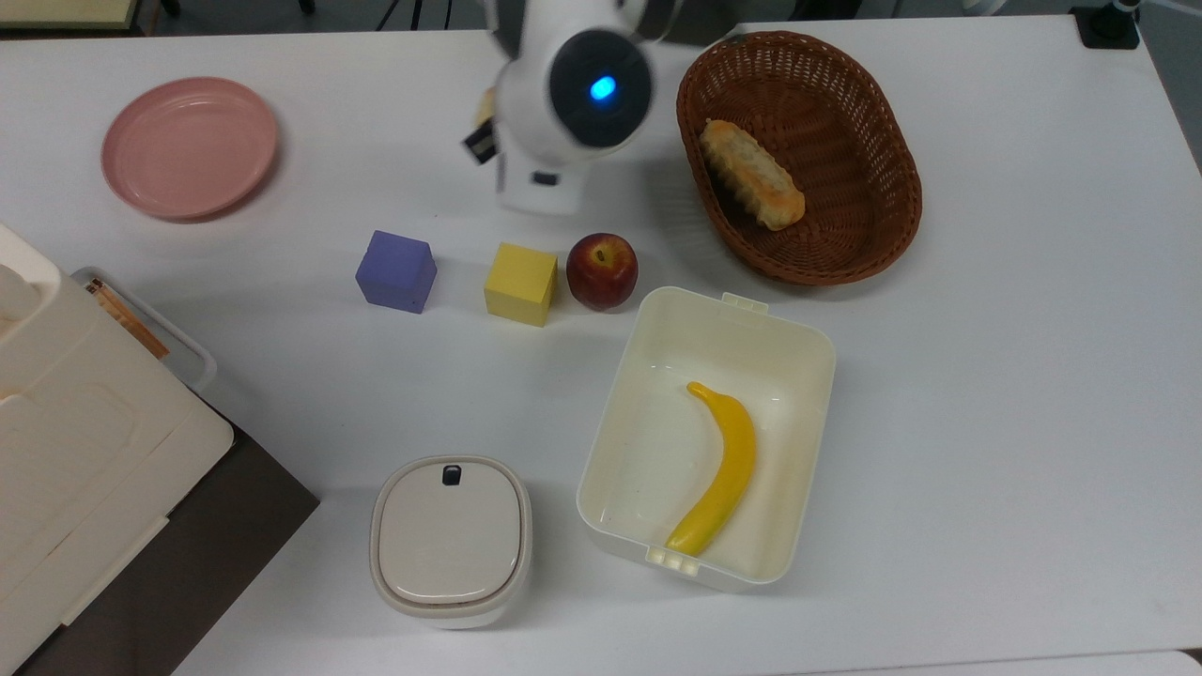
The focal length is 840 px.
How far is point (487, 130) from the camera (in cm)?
73.7
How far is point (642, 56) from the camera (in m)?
0.510
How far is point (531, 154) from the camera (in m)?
0.632
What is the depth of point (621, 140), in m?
0.532
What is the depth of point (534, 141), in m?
0.554
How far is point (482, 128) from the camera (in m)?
0.772
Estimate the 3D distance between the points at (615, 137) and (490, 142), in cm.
25.2
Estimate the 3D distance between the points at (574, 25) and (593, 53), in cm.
1.9
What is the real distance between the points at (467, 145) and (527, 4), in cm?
24.4
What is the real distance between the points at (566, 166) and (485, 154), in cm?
13.7
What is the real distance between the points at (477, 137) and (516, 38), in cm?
23.0
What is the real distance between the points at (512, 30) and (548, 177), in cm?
13.9
